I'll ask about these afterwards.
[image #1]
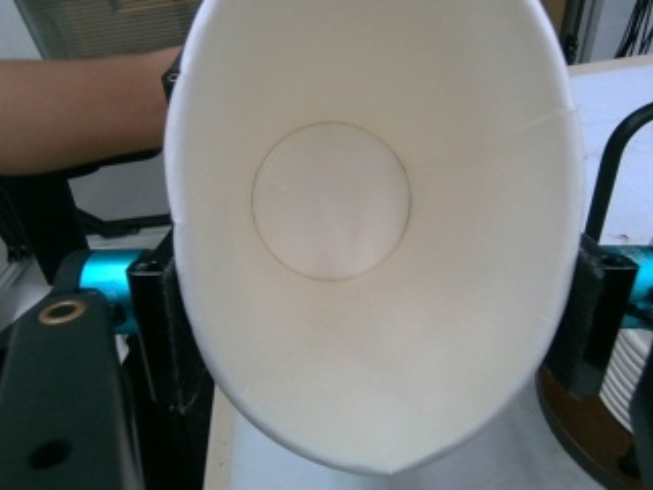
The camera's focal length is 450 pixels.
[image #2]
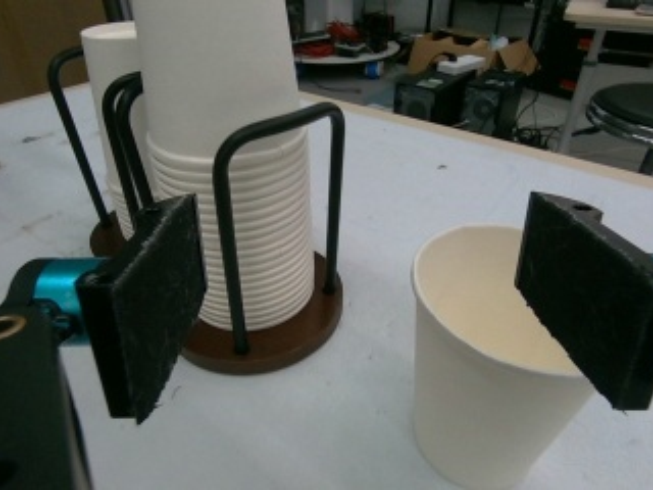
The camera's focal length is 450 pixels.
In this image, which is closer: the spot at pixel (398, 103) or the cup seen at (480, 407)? Looks like the cup seen at (480, 407).
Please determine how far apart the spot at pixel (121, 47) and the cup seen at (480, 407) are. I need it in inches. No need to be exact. Estimated: 9 in.
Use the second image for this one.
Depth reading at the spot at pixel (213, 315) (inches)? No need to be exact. Roughly 9 in.
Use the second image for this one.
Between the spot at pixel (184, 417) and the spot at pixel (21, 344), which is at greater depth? I think the spot at pixel (184, 417).
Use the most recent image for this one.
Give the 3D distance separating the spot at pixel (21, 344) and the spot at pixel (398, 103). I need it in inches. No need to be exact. About 67 in apart.
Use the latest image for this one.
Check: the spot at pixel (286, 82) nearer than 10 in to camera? yes
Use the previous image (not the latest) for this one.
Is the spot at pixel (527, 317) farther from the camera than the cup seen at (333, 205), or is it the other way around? Looks like the cup seen at (333, 205).
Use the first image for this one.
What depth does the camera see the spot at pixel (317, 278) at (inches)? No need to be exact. It's roughly 6 in from the lens.
